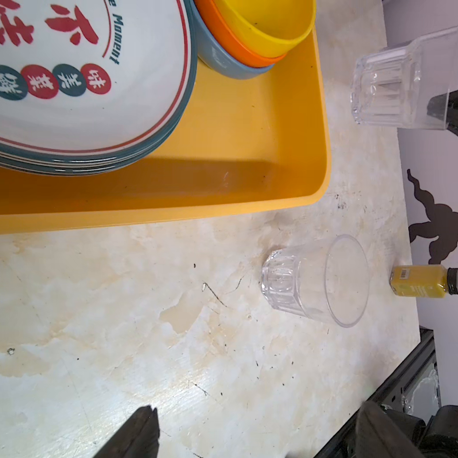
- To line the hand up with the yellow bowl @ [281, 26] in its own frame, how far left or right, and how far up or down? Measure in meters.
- 0.030m to the right, then 0.140m up
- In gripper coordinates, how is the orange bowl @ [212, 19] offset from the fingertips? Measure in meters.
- 0.028m to the left, then 0.136m up, then 0.222m forward
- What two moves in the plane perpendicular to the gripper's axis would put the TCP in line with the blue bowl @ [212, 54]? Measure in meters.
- 0.031m to the left, then 0.116m up
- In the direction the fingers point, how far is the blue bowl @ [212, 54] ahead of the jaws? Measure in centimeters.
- 23.8cm
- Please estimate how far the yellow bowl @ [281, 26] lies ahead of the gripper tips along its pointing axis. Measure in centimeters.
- 27.7cm
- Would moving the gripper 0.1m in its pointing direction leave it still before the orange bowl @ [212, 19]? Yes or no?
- yes
